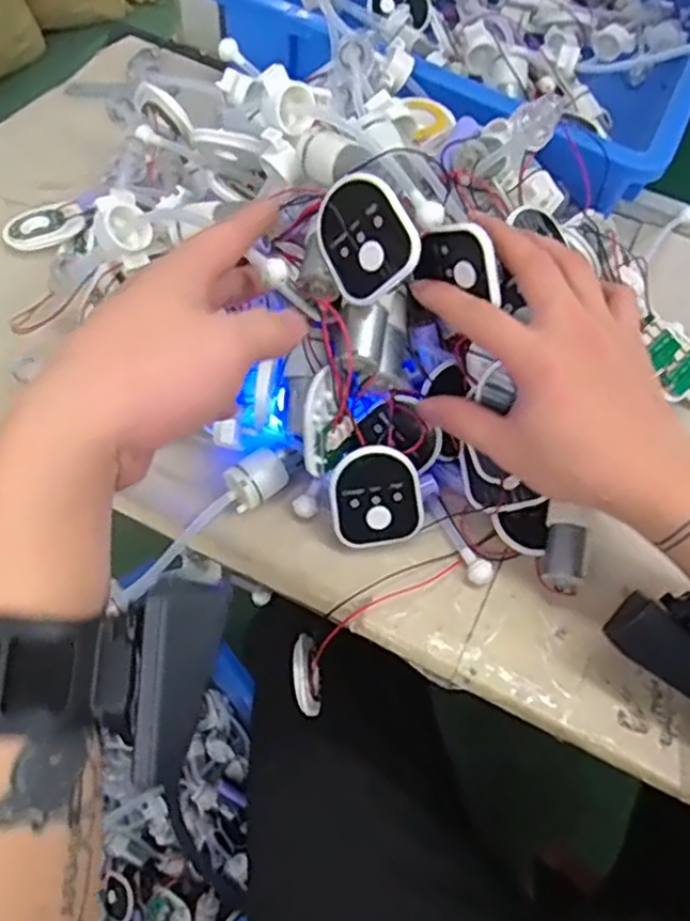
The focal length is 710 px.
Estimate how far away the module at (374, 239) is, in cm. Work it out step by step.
Endpoints: (334, 184), (394, 289)
Actual size ~ 5.9 cm
Size in the image = sqrt((394 - 334)**2 + (289 - 184)**2) = 121 px
Distance = focal length * actual size / size in the image = 710 * 5.9 / 121 = 34.6 cm
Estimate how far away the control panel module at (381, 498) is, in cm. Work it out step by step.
Endpoints: (376, 445), (376, 547)
Actual size ~ 5.6 cm
Size in the image = 547 - 445 = 102 px
Distance = focal length * actual size / size in the image = 710 * 5.6 / 102 = 39.0 cm
